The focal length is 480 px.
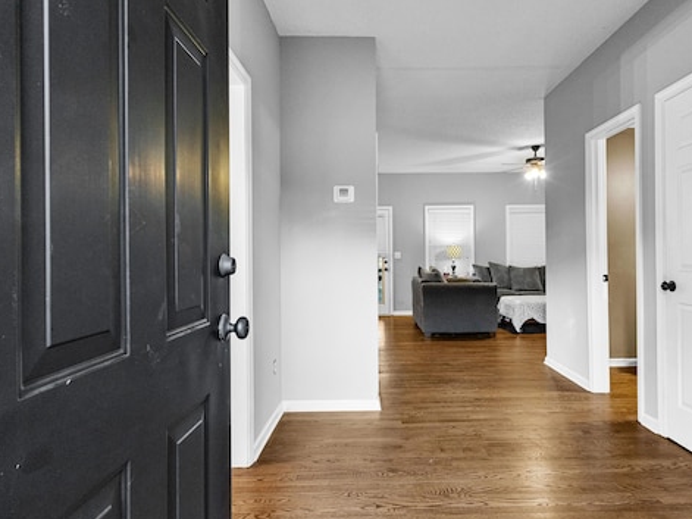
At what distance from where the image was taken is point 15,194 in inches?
20.8

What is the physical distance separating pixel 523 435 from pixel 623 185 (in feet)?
9.08

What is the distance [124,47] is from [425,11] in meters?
2.67

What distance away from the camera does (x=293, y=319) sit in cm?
333

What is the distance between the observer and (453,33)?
3.24 metres

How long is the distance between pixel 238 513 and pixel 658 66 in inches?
126

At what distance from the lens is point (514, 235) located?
28.7 ft

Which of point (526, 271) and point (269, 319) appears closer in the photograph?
point (269, 319)

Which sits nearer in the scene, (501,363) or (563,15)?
(563,15)

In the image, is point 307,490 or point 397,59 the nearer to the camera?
point 307,490

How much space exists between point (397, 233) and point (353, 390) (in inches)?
228

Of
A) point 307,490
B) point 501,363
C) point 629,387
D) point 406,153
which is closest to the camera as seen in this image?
point 307,490

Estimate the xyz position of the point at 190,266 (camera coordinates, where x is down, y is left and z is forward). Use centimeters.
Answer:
(1, 30, 95)

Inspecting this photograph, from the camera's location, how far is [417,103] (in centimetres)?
477

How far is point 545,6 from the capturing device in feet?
9.39

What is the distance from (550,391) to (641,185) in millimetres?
1696

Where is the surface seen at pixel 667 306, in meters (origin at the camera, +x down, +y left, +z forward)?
(0.27, -1.85, 2.60)

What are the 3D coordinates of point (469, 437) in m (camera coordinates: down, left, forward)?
(1.04, -0.72, 2.74)

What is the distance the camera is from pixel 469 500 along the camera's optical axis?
2032 mm

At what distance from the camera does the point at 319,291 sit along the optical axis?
3.33 metres

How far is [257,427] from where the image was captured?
8.65 feet

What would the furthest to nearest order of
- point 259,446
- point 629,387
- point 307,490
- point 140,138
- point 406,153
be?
1. point 406,153
2. point 629,387
3. point 259,446
4. point 307,490
5. point 140,138

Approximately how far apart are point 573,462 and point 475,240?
21.9 ft
